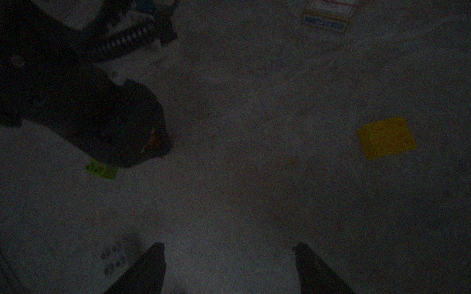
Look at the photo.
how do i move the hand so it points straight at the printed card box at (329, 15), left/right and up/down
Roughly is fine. right 0.12 m / up 0.14 m
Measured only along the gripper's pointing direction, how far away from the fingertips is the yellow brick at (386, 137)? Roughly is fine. 0.09 m
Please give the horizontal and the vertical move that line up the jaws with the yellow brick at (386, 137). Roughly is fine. right 0.15 m / up 0.03 m
